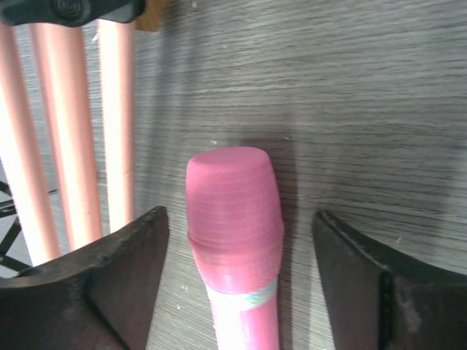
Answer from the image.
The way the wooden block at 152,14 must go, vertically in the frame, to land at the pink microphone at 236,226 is down.
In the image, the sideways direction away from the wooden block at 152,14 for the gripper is right.
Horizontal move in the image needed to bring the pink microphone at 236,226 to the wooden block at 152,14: left.
